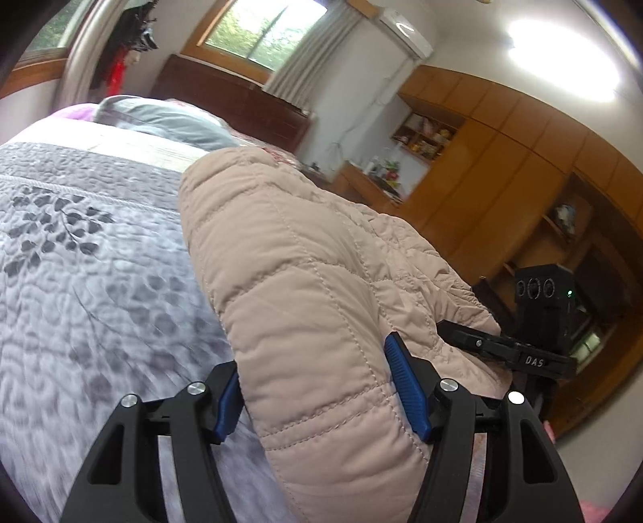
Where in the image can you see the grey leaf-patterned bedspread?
(88, 274)

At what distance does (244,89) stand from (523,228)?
2712 mm

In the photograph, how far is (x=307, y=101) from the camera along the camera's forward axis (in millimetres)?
2181

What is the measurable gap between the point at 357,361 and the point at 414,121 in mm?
3489

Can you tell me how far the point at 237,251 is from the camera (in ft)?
0.348

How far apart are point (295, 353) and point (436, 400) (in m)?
0.053

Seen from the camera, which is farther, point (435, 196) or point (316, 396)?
point (435, 196)

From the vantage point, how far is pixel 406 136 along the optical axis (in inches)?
108.28

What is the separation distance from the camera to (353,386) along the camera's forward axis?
0.263 ft

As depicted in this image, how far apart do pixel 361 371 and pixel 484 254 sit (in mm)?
1899

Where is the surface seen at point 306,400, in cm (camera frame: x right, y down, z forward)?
(-0.5, 4.4, 7.8)

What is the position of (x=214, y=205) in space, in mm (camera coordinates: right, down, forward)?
(-58, -38, 125)

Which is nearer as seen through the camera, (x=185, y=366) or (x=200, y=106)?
(x=185, y=366)

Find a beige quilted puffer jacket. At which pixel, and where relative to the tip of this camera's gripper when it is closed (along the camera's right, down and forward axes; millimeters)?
(305, 281), offset (-6, -32, -32)

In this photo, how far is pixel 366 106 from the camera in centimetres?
250.3

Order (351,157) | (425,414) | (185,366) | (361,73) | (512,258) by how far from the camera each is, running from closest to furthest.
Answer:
(425,414) → (185,366) → (512,258) → (361,73) → (351,157)

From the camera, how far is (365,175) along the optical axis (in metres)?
2.686

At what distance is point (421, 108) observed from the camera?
2324mm

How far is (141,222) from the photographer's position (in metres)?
0.252
